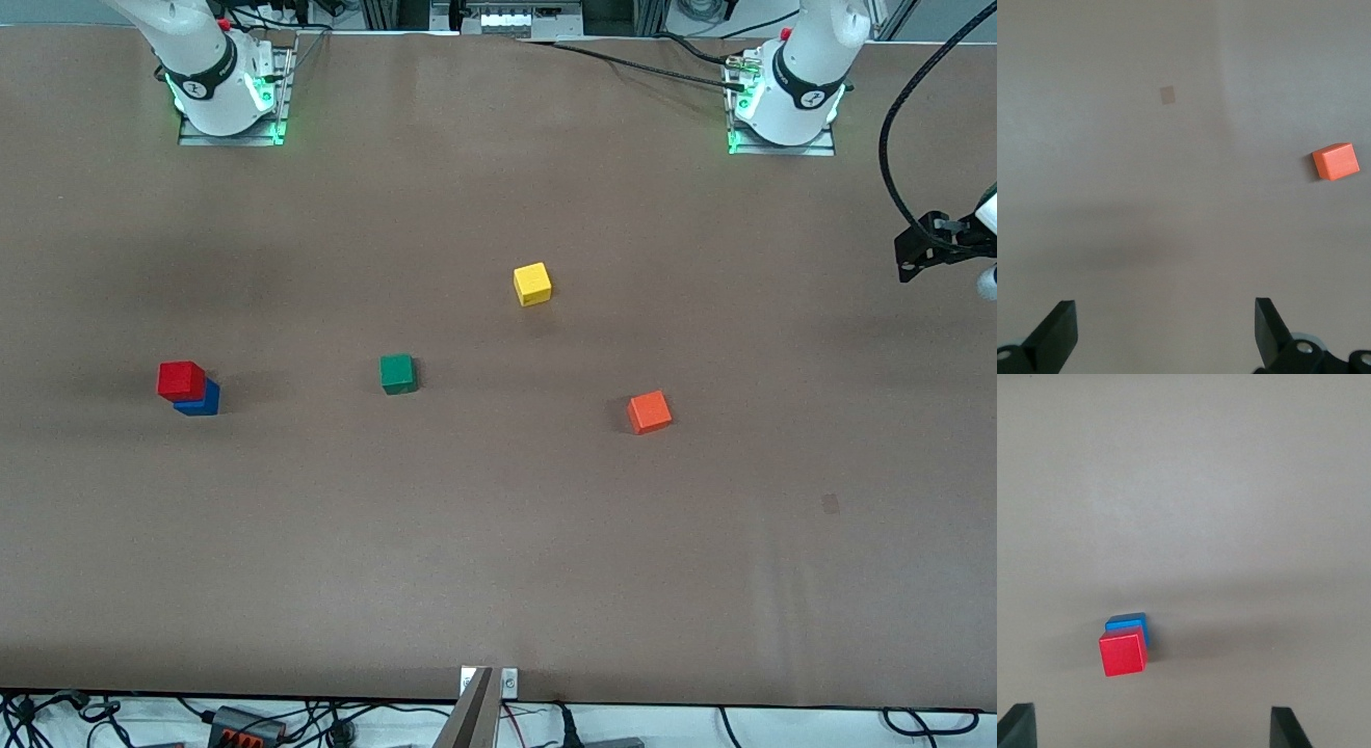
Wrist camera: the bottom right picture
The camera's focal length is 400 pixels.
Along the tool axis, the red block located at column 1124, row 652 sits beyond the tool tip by 12.5 in.
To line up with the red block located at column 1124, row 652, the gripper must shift left.
